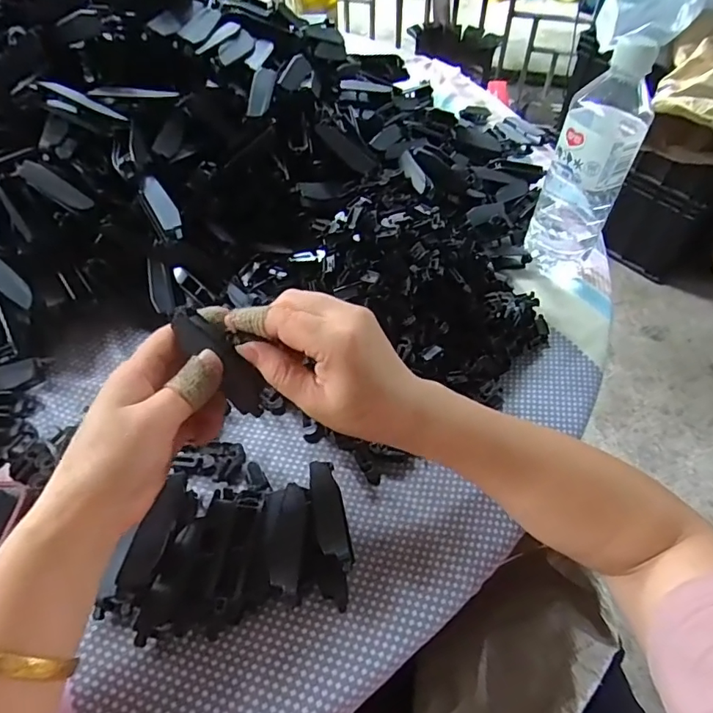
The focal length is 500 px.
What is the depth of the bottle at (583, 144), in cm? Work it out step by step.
Endpoints: (640, 43), (543, 269)
True size ≈ 22.4 cm
Apparent size = √((640 − 543)² + (269 − 43)²) = 246 px
Distance = focal length × true size / apparent size = 500 × 22.4 / 246 = 45.5 cm
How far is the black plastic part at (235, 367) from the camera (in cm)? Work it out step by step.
Endpoints: (173, 316), (263, 411)
True size ≈ 7.7 cm
Apparent size = √((263 − 173)² + (411 − 316)²) = 131 px
Distance = focal length × true size / apparent size = 500 × 7.7 / 131 = 29.4 cm
